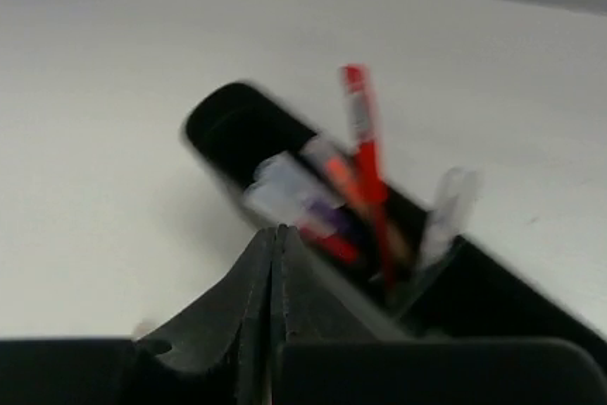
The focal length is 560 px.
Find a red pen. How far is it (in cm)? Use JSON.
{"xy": [355, 74], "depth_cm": 24.1}
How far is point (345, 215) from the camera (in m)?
0.268
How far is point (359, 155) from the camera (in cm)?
25.3
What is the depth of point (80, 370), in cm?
3.4
